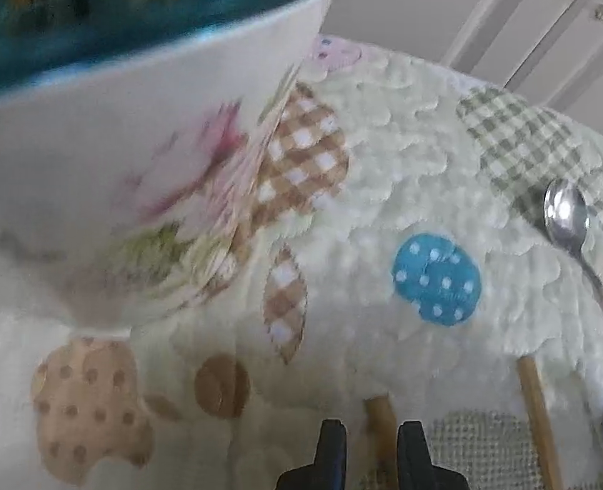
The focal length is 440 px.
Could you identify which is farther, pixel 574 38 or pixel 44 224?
pixel 574 38

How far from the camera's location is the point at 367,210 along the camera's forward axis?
7.37 inches

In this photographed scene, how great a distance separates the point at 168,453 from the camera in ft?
0.408

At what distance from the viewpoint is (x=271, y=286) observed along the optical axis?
0.161m

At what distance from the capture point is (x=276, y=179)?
0.186 meters

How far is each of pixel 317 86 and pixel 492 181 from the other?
0.103 metres

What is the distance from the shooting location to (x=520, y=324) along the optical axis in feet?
0.576

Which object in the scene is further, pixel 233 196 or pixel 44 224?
pixel 233 196

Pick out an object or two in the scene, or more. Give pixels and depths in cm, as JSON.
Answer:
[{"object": "floral cup", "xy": [88, 166], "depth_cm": 6.3}]

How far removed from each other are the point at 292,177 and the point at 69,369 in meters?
0.116

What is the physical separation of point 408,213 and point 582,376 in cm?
11.3

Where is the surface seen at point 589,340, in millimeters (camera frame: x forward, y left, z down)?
(180, -141, 42)

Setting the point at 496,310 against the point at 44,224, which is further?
the point at 496,310

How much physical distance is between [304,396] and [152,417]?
52 mm

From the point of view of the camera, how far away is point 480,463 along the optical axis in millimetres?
140

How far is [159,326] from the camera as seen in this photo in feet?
0.477

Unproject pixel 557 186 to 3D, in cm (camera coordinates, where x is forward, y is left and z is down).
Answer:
(20.1, -13.0, -3.6)

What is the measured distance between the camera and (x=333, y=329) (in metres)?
0.157
